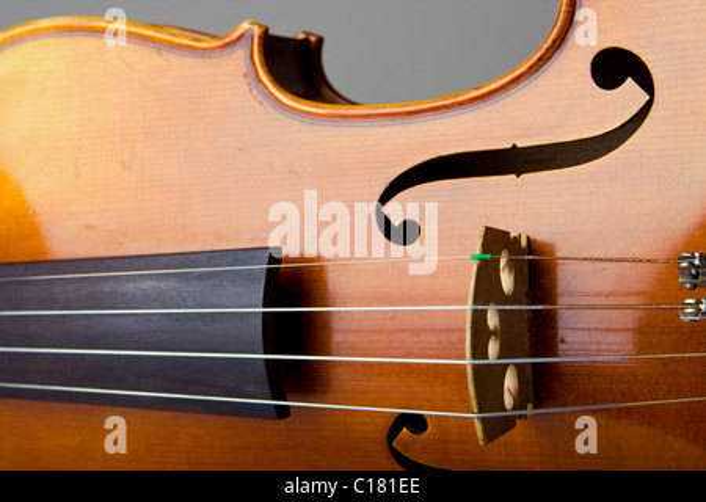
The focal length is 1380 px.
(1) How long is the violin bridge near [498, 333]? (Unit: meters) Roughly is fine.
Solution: 0.04
